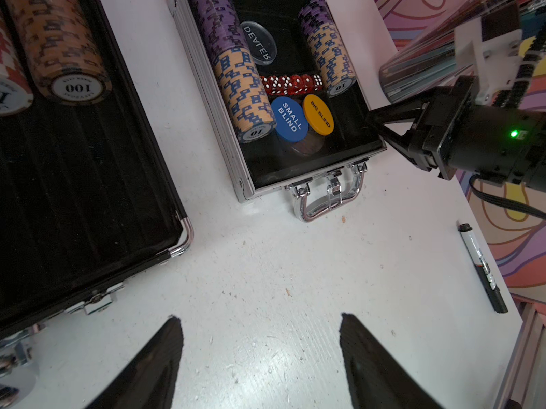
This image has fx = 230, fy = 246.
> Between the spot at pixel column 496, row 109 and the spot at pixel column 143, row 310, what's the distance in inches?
Close to 13.5 inches.
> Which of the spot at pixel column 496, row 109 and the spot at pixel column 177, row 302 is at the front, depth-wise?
I'd say the spot at pixel column 177, row 302.
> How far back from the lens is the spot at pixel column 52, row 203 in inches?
Close to 5.3 inches.
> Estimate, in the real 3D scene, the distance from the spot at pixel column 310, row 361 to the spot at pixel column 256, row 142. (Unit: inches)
My estimate is 7.9 inches.
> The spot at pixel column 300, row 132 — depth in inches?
10.1 inches, roughly.
